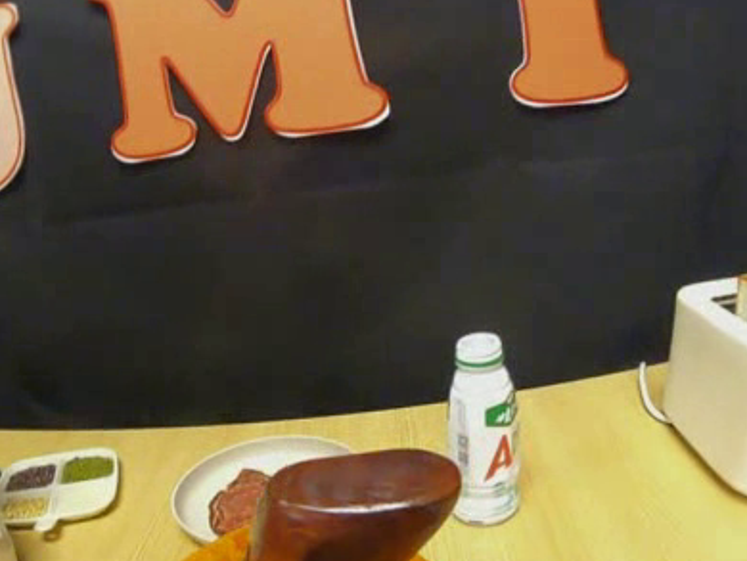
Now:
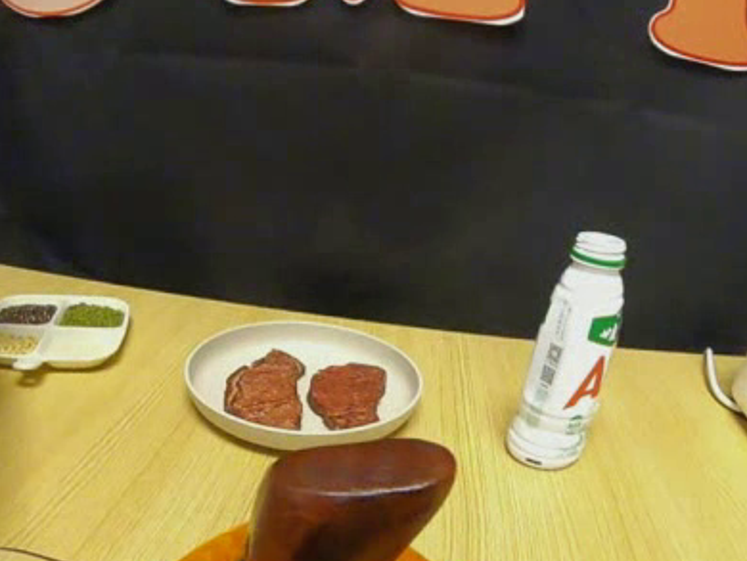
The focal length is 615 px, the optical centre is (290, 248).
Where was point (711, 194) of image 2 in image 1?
[609, 224]
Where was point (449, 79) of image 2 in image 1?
[336, 185]
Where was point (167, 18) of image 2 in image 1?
[75, 185]
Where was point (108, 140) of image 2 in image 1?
[55, 299]
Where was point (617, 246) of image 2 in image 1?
[492, 344]
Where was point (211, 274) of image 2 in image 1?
[182, 399]
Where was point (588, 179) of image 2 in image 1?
[488, 241]
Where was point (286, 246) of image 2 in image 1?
[238, 361]
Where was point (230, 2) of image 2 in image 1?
[126, 162]
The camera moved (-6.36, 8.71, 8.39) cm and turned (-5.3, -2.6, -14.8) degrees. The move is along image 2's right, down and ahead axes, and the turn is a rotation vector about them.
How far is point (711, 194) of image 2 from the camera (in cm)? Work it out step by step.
Match in image 1: (609, 224)
Lens distortion: too large to triangulate
Estimated depth ~ 63.3 cm
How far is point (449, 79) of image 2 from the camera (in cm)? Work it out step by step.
Match in image 1: (336, 185)
Lens distortion: too large to triangulate
Estimated depth ~ 68.9 cm
